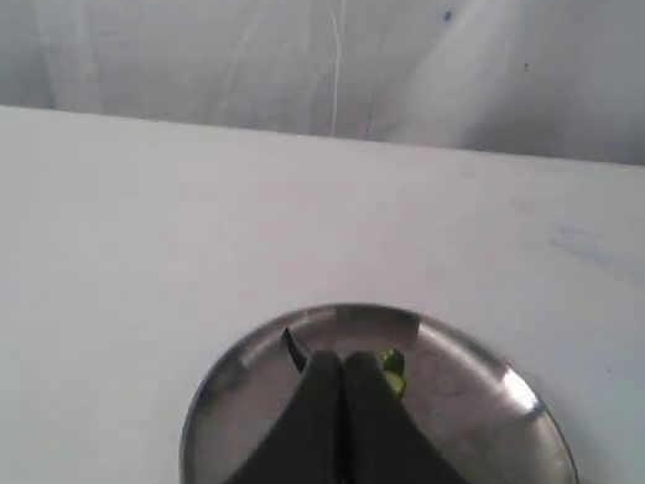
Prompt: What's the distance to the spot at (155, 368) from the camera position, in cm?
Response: 45.3 cm.

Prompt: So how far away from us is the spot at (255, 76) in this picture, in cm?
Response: 82.2 cm.

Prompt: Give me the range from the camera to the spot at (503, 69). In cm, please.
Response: 81.3 cm.

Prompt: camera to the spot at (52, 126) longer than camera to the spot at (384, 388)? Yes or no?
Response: Yes.

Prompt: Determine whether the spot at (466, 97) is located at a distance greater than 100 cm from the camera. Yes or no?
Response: No.

